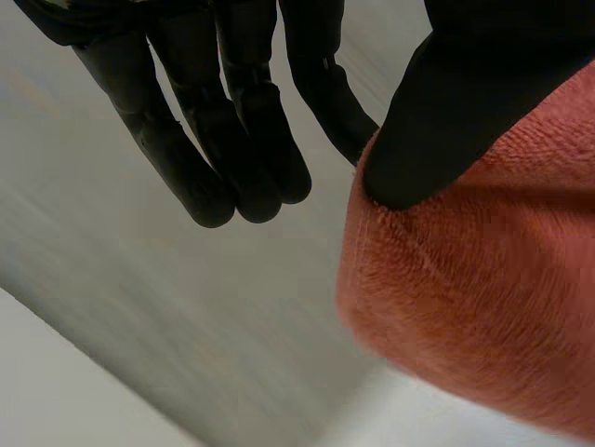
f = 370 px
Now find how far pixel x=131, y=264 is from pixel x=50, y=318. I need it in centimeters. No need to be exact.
12

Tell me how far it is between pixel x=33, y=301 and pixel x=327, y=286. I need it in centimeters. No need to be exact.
40

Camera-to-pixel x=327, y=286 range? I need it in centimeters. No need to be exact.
57

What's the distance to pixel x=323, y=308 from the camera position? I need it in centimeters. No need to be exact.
57

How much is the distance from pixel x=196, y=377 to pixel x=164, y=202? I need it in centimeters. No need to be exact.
25

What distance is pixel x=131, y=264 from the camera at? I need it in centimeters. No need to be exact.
50

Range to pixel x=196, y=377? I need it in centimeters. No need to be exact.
52

